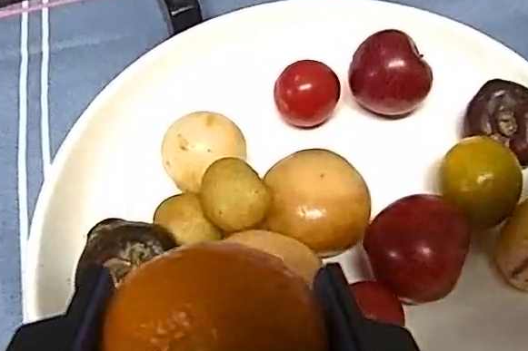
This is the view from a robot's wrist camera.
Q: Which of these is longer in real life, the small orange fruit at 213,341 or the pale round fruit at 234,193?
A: small orange fruit
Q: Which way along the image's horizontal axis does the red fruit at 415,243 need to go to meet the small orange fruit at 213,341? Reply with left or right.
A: left
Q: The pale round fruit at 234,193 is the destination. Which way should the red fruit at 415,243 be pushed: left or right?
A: left
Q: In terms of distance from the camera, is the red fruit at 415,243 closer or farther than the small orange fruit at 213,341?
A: farther
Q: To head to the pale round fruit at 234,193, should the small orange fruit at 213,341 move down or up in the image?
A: up
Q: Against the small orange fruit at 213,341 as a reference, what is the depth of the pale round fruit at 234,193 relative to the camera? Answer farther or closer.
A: farther
